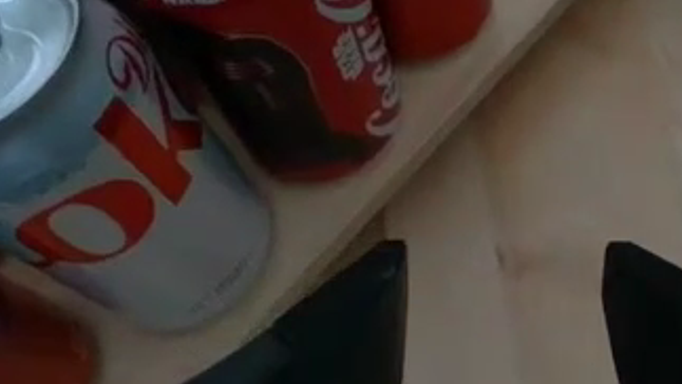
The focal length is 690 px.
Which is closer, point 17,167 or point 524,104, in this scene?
point 17,167

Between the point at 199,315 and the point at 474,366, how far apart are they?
0.365ft

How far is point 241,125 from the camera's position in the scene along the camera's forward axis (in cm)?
21.9

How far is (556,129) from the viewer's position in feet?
1.01

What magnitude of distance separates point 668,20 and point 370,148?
190 mm

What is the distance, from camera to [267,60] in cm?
18.4

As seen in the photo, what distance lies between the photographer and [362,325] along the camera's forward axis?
2.99 inches

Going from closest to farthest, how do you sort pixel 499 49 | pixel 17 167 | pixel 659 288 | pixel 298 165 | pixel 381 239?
pixel 659 288, pixel 17 167, pixel 298 165, pixel 499 49, pixel 381 239

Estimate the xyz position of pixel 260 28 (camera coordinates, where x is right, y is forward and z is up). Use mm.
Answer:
(-19, 174, 41)

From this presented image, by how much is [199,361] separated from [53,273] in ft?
0.22

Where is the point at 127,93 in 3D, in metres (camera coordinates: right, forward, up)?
(-0.048, 0.165, 0.023)

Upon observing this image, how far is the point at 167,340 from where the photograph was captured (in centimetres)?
24.6

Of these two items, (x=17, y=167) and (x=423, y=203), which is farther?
(x=423, y=203)

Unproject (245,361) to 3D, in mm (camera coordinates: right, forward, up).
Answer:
(-9, 69, -16)

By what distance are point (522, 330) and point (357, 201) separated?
0.09 meters

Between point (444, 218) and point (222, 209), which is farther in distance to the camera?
point (444, 218)

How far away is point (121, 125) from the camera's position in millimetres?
165

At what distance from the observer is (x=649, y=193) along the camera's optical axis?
282 mm

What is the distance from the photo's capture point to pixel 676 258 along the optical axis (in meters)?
0.27

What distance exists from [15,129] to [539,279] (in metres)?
0.20

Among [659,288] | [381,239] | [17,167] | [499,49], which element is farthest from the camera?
[381,239]

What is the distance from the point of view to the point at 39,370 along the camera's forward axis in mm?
226

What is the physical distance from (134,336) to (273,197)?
67 mm
